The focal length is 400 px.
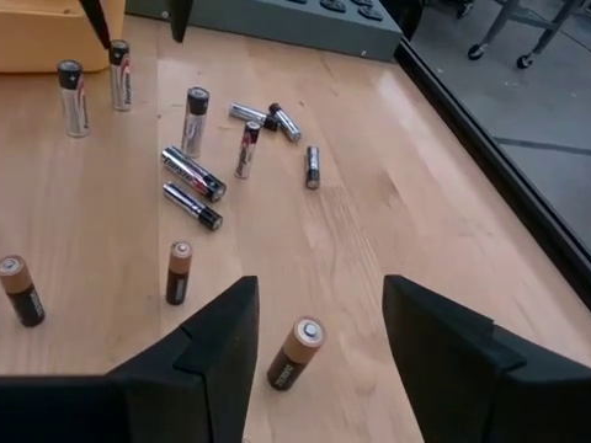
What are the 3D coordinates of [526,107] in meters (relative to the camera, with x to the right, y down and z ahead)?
(1.631, -0.806, 2.872)

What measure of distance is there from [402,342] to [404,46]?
500mm

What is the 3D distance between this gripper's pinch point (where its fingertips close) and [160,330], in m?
0.117

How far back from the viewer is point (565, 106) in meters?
3.119

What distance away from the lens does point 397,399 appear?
0.206 m

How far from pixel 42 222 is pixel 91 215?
0.99 inches

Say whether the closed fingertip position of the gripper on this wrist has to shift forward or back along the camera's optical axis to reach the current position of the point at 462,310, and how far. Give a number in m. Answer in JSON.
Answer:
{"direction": "back", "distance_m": 0.026}

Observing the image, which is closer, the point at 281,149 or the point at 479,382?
the point at 479,382

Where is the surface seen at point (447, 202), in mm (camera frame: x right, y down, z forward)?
(127, -16, 340)

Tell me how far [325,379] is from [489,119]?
2740 millimetres

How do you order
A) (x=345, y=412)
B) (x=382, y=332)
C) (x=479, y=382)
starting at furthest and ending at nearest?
(x=382, y=332) → (x=345, y=412) → (x=479, y=382)

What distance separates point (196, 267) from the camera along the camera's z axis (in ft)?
0.737

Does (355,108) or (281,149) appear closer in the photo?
(281,149)

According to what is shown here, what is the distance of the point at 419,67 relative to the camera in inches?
19.23

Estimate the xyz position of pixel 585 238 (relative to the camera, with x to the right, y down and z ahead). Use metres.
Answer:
(1.386, 0.080, 1.946)

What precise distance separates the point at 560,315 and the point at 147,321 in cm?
27.4

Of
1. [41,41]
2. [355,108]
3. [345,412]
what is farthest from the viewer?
[355,108]

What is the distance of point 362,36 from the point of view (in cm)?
47.7

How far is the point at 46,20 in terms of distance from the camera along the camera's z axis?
27.5 centimetres

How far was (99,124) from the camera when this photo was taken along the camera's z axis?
0.283 meters

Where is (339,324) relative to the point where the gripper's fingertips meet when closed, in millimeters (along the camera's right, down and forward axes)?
(18, 39, 118)

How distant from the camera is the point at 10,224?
20.8 cm

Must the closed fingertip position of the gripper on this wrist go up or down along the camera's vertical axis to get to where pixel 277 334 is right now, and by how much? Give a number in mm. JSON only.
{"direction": "down", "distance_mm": 41}

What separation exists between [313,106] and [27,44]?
0.235 m

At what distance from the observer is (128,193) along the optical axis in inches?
9.72

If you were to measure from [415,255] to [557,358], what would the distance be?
0.738 feet

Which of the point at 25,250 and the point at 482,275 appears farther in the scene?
the point at 482,275
